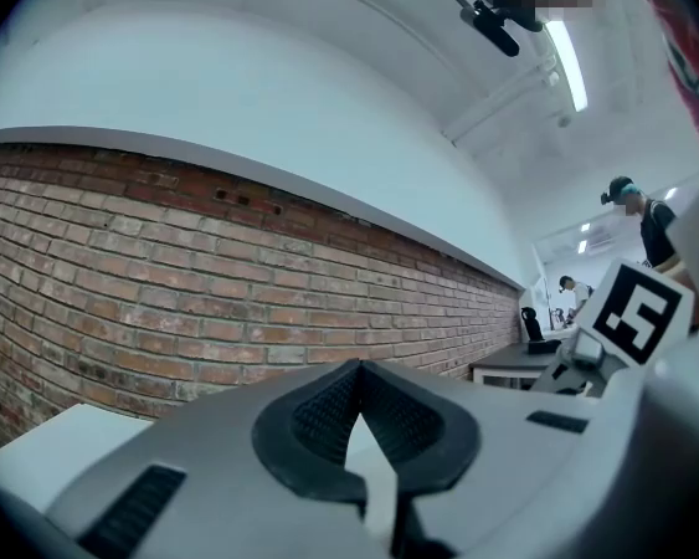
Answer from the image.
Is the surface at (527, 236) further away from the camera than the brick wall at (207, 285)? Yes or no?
Yes

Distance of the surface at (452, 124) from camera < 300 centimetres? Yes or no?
Yes

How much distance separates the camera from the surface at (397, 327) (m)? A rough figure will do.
0.79

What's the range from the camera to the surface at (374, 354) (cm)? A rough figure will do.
70

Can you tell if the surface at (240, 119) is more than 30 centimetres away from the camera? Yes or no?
Yes

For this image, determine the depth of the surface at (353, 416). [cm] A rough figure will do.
10

